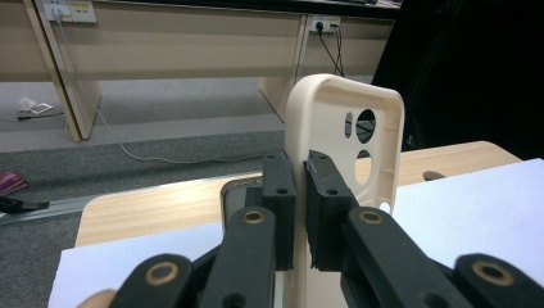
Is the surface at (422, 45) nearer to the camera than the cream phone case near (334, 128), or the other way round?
The cream phone case near (334, 128) is in front.

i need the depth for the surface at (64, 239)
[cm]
That's 103.1 centimetres.

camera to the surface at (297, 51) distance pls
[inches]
About 62.0 inches from the camera.

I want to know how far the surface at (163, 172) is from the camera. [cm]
138.0 centimetres.

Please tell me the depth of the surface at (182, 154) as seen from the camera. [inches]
59.1 inches, roughly.

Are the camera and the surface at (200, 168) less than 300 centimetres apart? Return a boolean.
True

